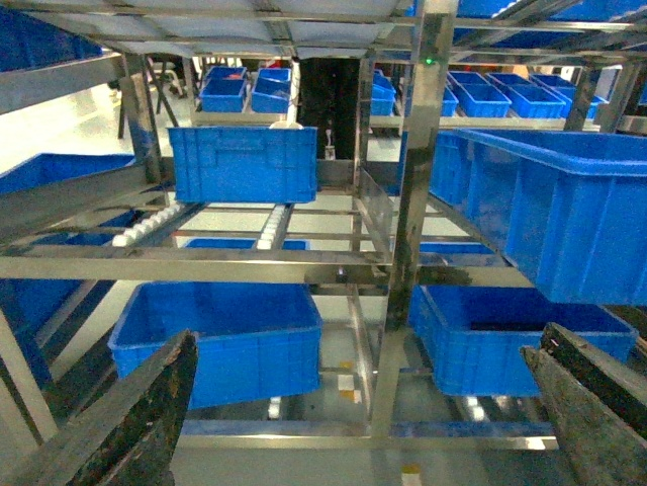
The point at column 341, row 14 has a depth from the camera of 685 mm.
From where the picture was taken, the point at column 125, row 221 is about 1078 mm away.
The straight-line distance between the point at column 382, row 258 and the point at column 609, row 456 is 567 mm.
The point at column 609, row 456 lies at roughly 78 mm from the camera.
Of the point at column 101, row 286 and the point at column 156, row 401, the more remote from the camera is the point at column 101, row 286.
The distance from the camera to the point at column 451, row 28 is 479 mm.
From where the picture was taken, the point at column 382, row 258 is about 644 mm away.
